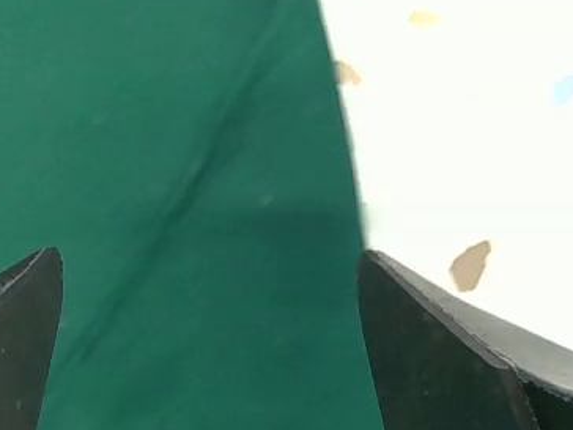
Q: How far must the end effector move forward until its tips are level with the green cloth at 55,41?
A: 104 millimeters
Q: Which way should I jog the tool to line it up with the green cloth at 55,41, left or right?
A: left
